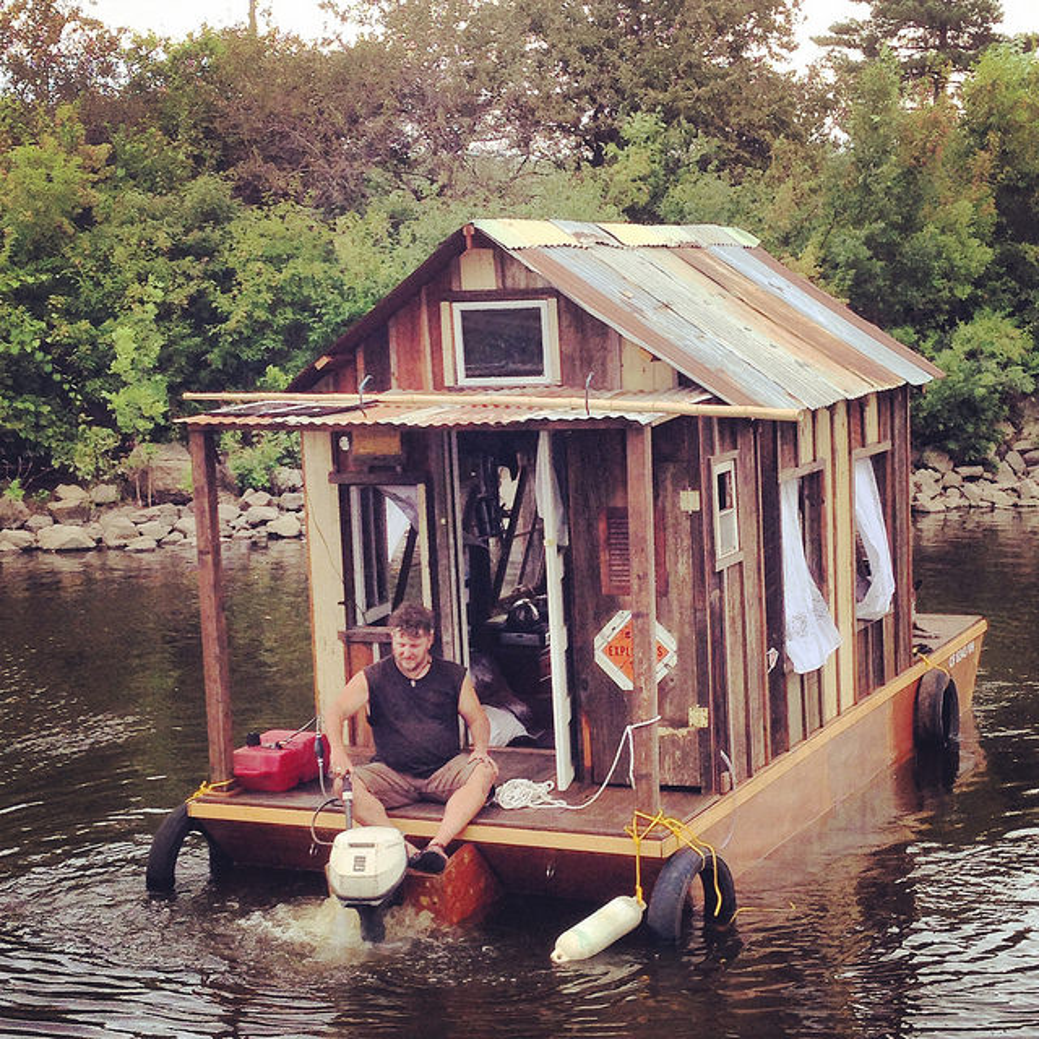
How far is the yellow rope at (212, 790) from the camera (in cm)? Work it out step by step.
Opposite edges: (187, 797), (233, 784)
Physical size: about 31.5 cm
Apparent size = sqrt((233 - 187)^2 + (797 - 784)^2) = 48 px
Focal length: about 1760 px
Distance = focal length * physical size / apparent size = 1760 * 31.5 / 48 = 1155.0 cm
